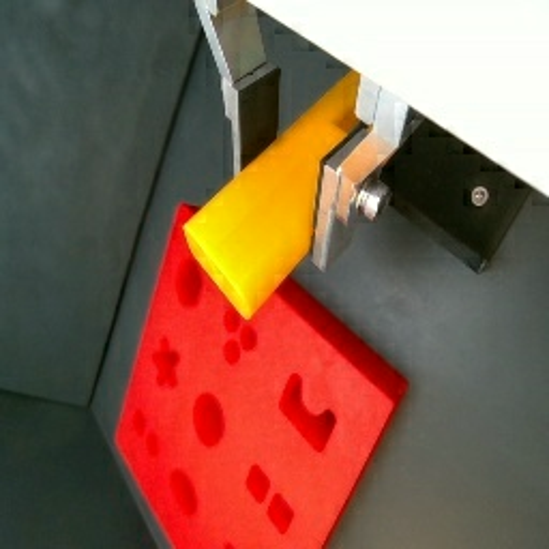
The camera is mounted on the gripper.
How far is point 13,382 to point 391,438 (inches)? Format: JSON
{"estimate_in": 19.8}
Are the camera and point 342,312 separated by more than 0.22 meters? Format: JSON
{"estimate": true}
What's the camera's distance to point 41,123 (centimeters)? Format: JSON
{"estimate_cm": 36.8}
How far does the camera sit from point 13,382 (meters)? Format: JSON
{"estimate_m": 0.471}
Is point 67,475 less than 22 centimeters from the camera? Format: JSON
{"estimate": false}
